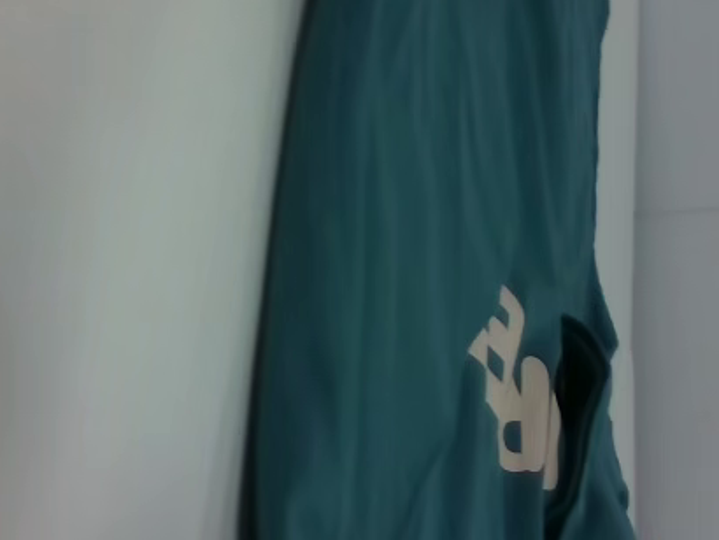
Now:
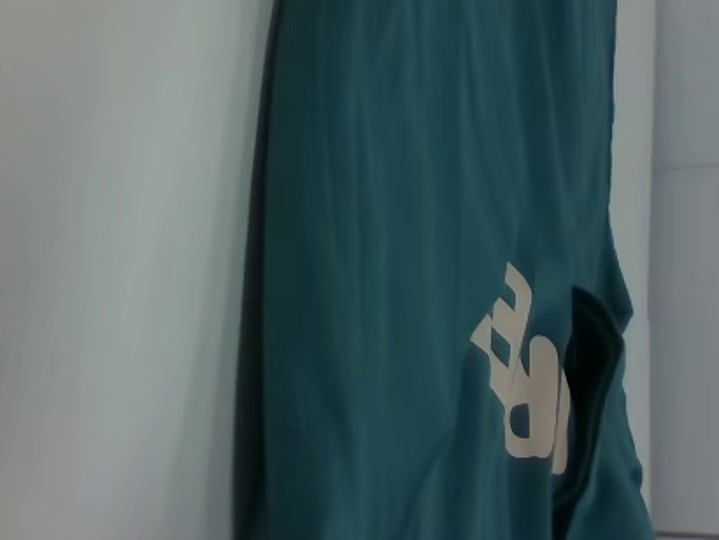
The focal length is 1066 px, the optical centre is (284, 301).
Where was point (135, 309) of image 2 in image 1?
[181, 289]
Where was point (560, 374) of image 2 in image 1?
[550, 394]
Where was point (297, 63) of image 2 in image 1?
[318, 82]
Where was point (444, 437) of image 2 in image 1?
[444, 439]
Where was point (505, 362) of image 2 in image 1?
[500, 378]
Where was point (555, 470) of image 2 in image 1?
[546, 486]
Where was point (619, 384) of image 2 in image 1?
[606, 410]
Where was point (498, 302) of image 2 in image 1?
[493, 320]
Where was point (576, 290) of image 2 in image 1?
[565, 317]
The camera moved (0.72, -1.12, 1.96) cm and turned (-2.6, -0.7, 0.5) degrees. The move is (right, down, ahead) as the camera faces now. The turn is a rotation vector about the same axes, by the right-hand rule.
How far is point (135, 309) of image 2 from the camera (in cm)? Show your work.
Same point in image 1: (181, 289)
Lens distortion: small
Corrected for the turn = (181, 289) rotated by (2.6, 0.7, -0.5) degrees = (194, 241)
Parallax in y = 241 − 309 = -68 px
Pixels from centre = 241 − 301 = -60 px
Depth = (focal length × move down − pixels from centre × move ahead) ÷ parallax = (1066 × (-1.12) − (-60) × 1.96) ÷ (-68) = (-1193.92 − (-117.6)) ÷ (-68) = -1076.32 ÷ (-68) = 15.8 cm
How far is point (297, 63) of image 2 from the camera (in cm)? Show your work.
Same point in image 1: (318, 82)
Lens distortion: small
Corrected for the turn = (318, 82) rotated by (2.6, 0.7, -0.5) degrees = (329, 31)
Parallax in x = 329 − 297 = 32 px
Pixels from centre = 329 − 284 = 45 px
Depth = (focal length × move right − pixels from centre × move ahead) ÷ parallax = (1066 × 0.72 − 45 × 1.96) ÷ 32 = (767.52 − 88.2) ÷ 32 = 679.32 ÷ 32 = 21.2 cm
